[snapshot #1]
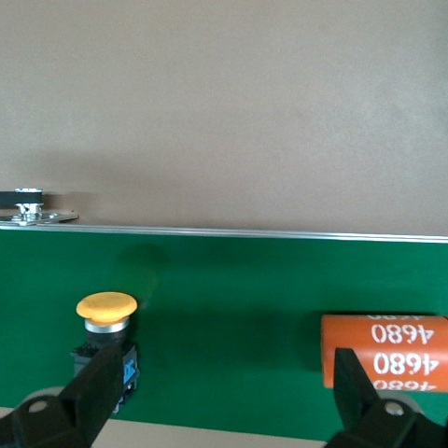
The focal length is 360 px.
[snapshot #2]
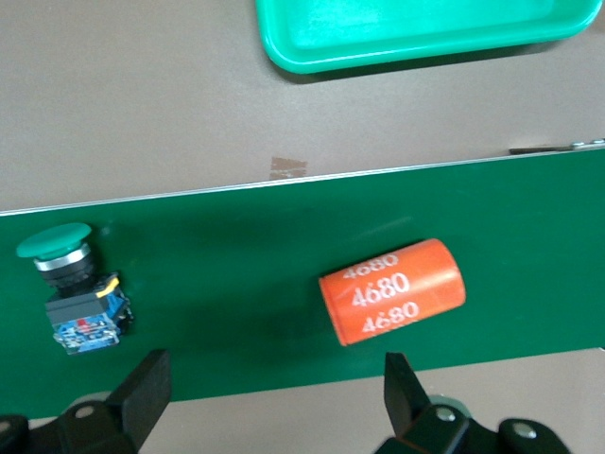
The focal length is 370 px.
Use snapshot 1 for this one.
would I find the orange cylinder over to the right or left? Right
